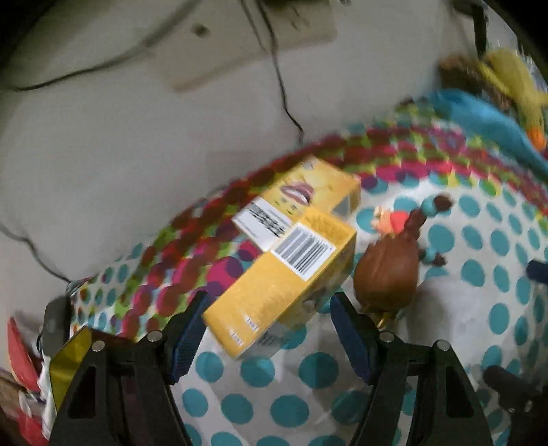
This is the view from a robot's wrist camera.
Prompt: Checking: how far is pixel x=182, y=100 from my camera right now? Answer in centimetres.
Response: Roughly 14.5 centimetres from the viewpoint.

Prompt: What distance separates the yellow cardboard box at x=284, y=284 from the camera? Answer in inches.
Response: It's roughly 3.7 inches from the lens.

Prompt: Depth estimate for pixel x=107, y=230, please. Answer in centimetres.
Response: I'd say 19.9 centimetres.

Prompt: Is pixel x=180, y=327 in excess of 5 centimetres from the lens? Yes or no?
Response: yes

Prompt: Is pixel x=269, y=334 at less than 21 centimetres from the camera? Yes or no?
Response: yes

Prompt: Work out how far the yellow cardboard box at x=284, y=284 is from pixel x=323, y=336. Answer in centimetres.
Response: Roughly 5.5 centimetres.

